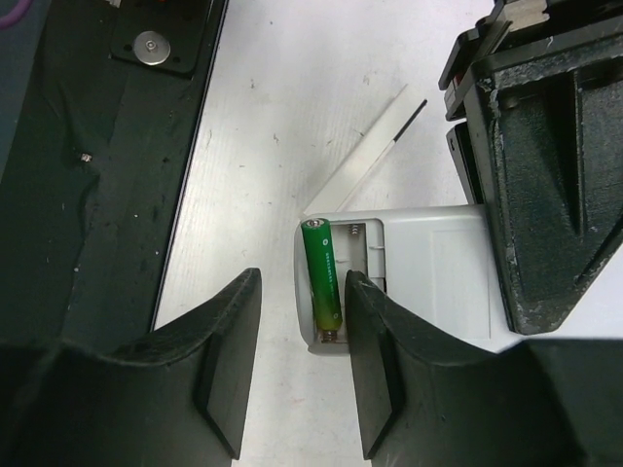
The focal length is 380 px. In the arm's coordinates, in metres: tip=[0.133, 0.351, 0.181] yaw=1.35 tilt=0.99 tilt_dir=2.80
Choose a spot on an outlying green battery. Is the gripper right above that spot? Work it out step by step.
Outlying green battery: pixel (316, 229)
Where the gripper would land: (301, 280)
Gap right in the picture: about 0.002 m
Gap up in the picture: about 0.018 m
Picture right, in the arm's axes = (cos(yaw), sin(yaw)) = (cos(1.35), sin(1.35)) = (0.219, 0.976)
Picture up, in the arm's axes = (-sin(yaw), cos(yaw)) = (-0.976, 0.219)
Move = gap right * picture right + gap up * picture up = 0.002 * (0.219, 0.976) + 0.018 * (-0.976, 0.219) = (-0.017, 0.006) m
Goal = tip + move = (0.133, 0.351) + (-0.017, 0.006) = (0.116, 0.357) m
Length of the move = sqrt((-0.017)^2 + 0.006^2) = 0.018 m
Lined up (within 0.02 m)? 0.018 < 0.02, so yes
